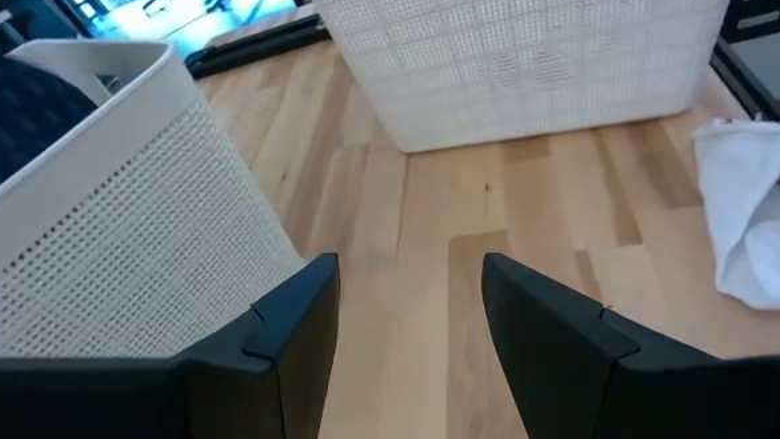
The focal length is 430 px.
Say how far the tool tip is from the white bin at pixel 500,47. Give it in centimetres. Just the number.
27.1

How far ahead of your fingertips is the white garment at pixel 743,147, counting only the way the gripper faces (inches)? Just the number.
6.5

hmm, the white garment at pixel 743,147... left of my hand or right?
right

